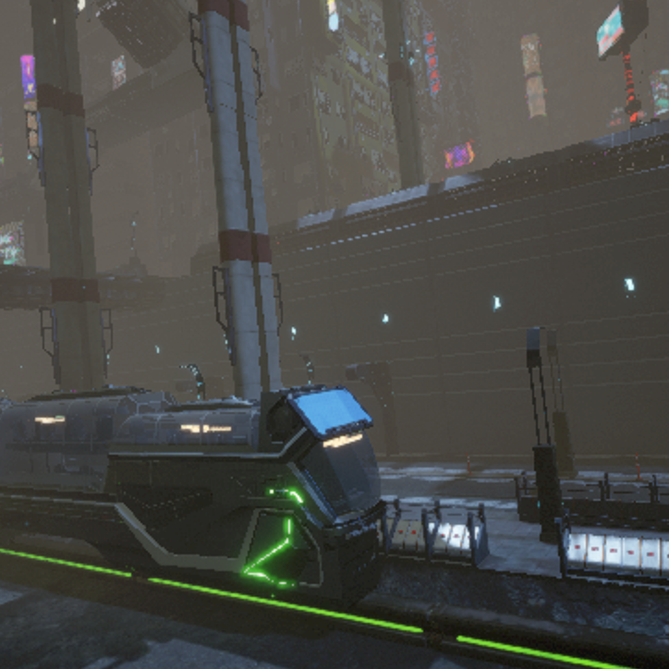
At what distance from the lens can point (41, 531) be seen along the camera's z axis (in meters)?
19.1

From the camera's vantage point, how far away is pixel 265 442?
1403cm

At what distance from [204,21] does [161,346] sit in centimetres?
2529

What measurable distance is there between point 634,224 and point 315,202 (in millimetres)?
27255

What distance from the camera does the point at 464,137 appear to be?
2851 inches

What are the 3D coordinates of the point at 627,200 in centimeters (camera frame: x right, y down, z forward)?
(1241, -574, 2579)

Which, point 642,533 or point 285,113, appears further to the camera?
point 285,113

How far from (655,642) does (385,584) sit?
6.29 metres

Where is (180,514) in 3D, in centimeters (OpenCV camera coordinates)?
(-413, 477, 1556)

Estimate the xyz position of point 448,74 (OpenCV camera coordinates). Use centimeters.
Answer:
(1444, -3347, 7652)

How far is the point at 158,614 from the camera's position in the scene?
52.3 feet

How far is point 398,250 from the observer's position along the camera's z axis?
31.5m

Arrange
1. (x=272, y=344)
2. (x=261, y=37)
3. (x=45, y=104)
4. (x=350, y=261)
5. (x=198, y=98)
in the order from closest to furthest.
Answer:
(x=272, y=344) < (x=45, y=104) < (x=350, y=261) < (x=198, y=98) < (x=261, y=37)

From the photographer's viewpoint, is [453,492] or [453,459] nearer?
[453,492]

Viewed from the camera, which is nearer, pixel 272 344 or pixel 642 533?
pixel 642 533

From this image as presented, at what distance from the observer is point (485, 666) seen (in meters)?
12.1

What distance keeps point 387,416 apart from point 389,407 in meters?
0.51

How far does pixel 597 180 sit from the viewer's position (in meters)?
26.8

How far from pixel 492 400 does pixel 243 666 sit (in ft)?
63.1

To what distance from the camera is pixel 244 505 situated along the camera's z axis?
46.4 ft

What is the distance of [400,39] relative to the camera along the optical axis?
35.0m

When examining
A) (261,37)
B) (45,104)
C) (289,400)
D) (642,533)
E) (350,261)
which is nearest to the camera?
(289,400)

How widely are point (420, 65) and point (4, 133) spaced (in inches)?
2069
